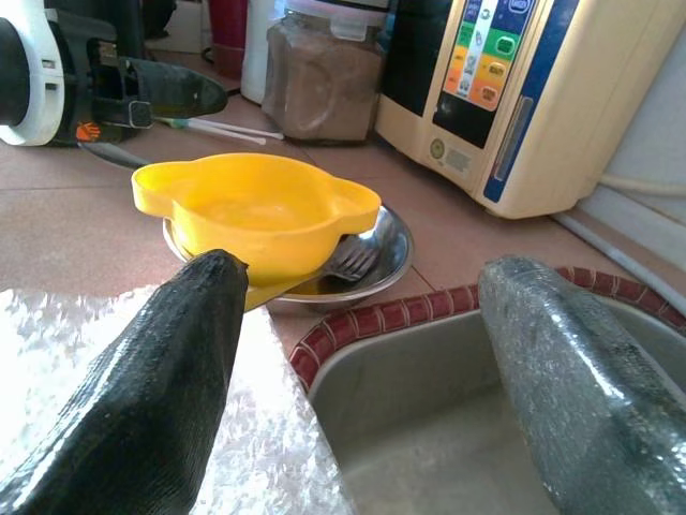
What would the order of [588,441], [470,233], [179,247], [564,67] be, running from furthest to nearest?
[470,233], [564,67], [179,247], [588,441]

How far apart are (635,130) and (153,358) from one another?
492mm

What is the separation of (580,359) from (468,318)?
255mm

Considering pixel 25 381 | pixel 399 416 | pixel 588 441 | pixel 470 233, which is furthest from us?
pixel 470 233

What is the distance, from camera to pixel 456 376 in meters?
0.349

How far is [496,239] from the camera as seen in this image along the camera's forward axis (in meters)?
0.379

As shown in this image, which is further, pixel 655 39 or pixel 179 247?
pixel 655 39

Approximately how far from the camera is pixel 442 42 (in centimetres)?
39.4

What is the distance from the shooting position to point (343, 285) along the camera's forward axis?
0.275m

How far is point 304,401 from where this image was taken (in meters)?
0.168

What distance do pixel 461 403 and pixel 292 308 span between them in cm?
22.4

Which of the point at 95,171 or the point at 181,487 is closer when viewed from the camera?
the point at 181,487

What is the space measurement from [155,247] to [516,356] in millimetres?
262

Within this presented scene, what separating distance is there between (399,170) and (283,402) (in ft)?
1.162

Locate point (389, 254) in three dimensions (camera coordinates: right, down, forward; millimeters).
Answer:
(32, 4, 296)

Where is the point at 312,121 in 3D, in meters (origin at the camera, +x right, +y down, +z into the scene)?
(-0.034, -0.140, 0.468)

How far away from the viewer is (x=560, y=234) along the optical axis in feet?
1.345

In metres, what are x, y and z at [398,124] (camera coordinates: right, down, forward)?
(0.060, -0.137, 0.469)

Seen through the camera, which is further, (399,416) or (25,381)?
(399,416)

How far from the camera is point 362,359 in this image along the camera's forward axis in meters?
0.274

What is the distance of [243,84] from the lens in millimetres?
591

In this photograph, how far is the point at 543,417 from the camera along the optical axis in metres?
0.070

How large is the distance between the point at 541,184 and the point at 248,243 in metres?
0.267
